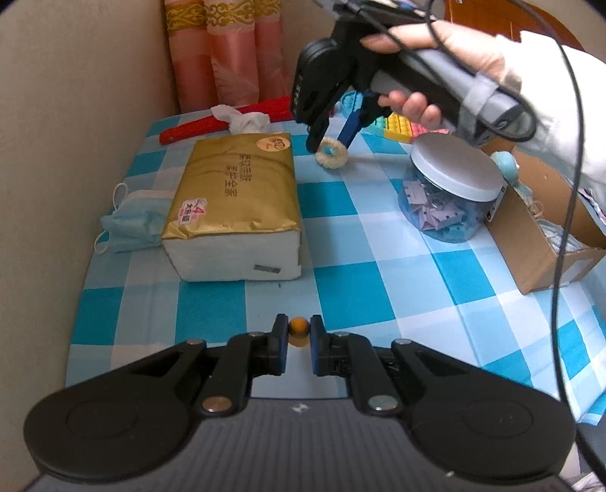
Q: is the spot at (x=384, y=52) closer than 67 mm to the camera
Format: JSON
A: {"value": false}
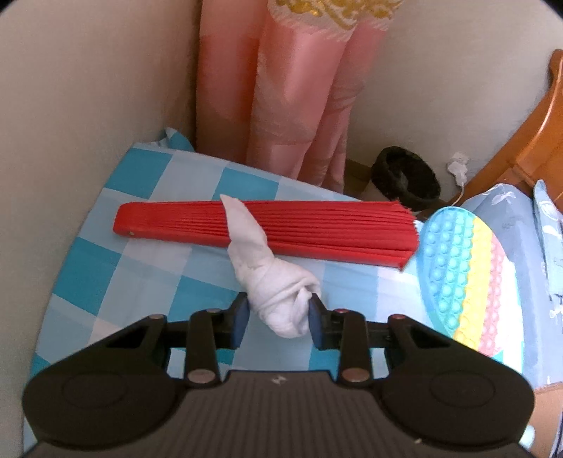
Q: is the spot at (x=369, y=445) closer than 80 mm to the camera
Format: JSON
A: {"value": true}
